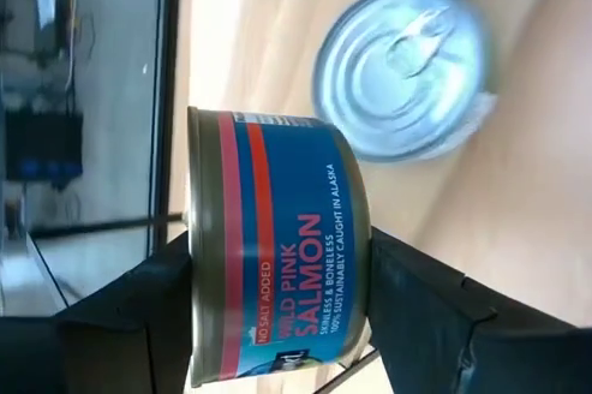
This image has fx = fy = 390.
Q: narrower than 90 millimeters, the blue-and-red salmon can located at (276, 248)? Return a boolean.
A: true
Q: What's the real length of the blue-and-red salmon can located at (276, 248), longest dimension? A rough figure will do. Tell me briefly.
A: Best guess, 67 millimeters.
